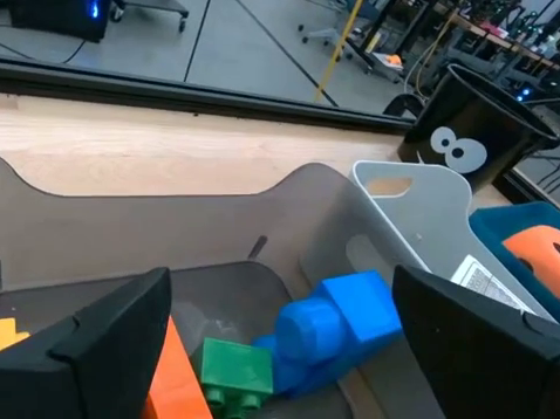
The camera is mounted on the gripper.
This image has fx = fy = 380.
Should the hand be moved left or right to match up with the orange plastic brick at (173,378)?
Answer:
Left, that's it.
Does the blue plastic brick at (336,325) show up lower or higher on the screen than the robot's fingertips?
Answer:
The blue plastic brick at (336,325) is lower in the frame.
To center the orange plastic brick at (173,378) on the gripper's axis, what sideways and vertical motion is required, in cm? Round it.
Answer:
The gripper should go 4cm left and 6cm down.
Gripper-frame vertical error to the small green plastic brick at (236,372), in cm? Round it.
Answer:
The gripper should go 7cm down.
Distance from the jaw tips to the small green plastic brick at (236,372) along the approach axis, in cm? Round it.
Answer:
Still 3cm.
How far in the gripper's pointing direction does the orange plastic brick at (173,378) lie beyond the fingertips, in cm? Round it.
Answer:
It's 2cm.
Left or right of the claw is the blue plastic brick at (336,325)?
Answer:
Right!
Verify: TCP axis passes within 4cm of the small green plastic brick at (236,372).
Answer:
no
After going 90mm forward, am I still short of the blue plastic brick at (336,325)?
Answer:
no
